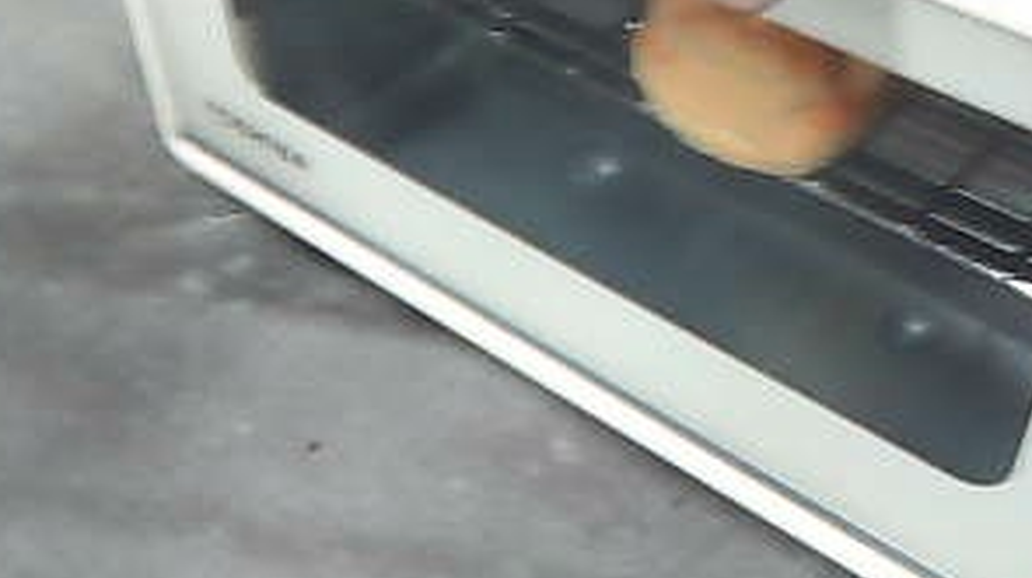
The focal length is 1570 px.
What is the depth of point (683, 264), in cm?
42.2
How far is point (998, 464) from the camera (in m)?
0.31
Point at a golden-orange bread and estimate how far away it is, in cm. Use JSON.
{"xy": [764, 99], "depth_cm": 32.6}
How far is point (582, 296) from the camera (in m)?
0.39
